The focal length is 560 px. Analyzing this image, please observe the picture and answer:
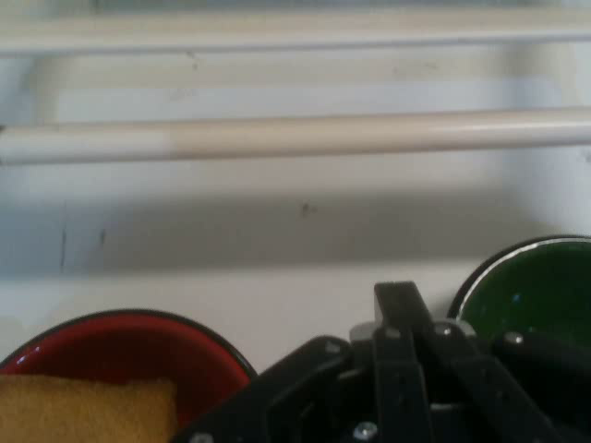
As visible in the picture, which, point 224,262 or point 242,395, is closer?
point 242,395

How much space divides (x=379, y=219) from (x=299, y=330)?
95 millimetres

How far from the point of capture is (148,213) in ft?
1.270

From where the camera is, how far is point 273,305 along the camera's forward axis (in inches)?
14.27

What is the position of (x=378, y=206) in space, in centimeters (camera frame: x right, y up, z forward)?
(5.7, 1.0, 39.0)

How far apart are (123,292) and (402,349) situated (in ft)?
0.899

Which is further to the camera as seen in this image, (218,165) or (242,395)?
(218,165)

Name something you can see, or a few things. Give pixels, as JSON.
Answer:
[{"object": "toast", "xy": [88, 406]}]

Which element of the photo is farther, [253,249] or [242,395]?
[253,249]

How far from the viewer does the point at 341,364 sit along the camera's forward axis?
0.128m

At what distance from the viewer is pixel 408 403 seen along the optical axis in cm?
10.3

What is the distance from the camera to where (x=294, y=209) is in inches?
15.31

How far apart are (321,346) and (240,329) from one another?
0.760 ft

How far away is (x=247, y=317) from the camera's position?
0.359 meters

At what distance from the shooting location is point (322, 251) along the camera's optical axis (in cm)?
37.7

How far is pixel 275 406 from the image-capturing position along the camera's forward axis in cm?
11.2

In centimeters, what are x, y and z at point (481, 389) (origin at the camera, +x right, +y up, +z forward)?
(3.5, -3.2, 10.7)

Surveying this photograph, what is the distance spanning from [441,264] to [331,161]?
106mm
